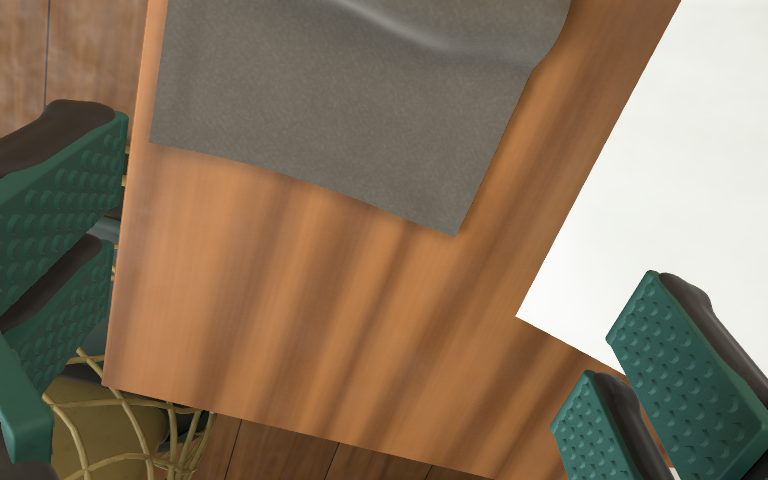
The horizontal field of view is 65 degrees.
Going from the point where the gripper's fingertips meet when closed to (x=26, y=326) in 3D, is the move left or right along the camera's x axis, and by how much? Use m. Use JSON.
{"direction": "left", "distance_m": 0.058}

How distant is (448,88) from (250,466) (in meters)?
1.399

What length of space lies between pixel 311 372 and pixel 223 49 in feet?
0.701

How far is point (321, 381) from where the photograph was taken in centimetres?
40.5

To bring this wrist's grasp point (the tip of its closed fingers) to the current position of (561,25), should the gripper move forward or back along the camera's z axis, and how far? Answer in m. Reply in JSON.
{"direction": "forward", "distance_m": 0.136}

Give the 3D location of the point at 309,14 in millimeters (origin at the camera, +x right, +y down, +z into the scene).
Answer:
(-36, -109, 288)

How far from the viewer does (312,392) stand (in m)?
0.410

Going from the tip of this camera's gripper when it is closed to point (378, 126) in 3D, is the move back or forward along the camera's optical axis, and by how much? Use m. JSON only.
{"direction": "forward", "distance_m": 0.179}

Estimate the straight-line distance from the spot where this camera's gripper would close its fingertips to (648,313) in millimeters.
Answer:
60

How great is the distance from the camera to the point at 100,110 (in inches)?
4.34

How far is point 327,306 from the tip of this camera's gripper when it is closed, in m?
0.243

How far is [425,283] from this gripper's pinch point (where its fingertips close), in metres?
0.232

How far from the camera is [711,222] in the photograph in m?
0.277

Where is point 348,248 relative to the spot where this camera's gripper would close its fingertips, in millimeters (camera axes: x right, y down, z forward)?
(-18, -7, 219)

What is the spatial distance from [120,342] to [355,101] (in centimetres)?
22.6

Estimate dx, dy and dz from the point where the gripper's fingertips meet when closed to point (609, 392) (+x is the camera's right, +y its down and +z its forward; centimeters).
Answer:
(5.5, 2.4, 0.2)

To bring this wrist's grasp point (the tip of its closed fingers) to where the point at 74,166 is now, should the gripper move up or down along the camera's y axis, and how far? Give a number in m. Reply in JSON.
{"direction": "up", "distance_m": 0.024}

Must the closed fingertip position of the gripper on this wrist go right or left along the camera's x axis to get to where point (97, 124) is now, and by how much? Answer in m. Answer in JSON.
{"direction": "left", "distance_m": 0.048}

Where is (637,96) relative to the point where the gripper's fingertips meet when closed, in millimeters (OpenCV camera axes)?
(116, -76, 131)

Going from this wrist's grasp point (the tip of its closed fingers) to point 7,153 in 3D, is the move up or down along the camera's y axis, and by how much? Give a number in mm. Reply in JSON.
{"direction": "up", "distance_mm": 25}
